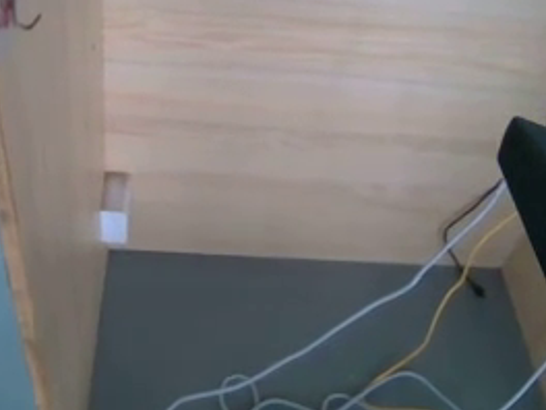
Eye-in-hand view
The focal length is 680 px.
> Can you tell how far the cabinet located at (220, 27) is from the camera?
883 millimeters from the camera.
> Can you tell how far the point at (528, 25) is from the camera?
936 millimeters from the camera.
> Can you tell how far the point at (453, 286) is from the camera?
1282 millimeters from the camera.
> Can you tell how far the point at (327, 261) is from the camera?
1269 millimeters from the camera.
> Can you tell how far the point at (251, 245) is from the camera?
1231 millimeters from the camera.
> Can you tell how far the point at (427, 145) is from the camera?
1087 millimeters from the camera.
